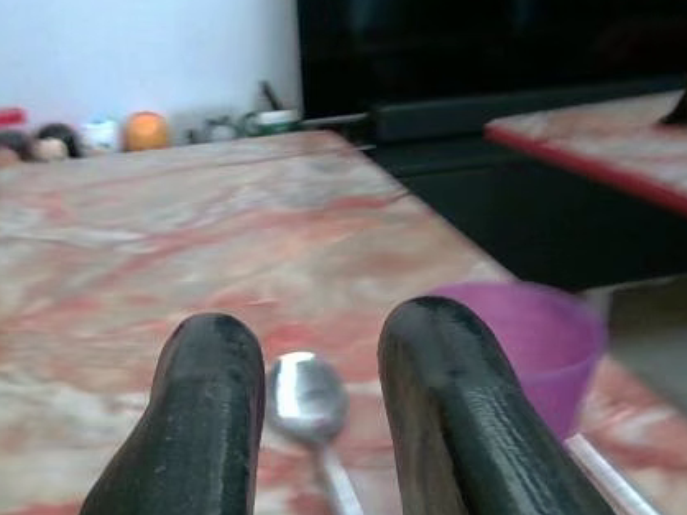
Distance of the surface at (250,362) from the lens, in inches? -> Looks like 3.5 in.
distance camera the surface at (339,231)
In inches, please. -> Close to 23.5 in.
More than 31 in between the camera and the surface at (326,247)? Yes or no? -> no
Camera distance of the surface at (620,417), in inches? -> Roughly 13.2 in.
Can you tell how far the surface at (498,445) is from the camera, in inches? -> Somewhere near 2.7 in.
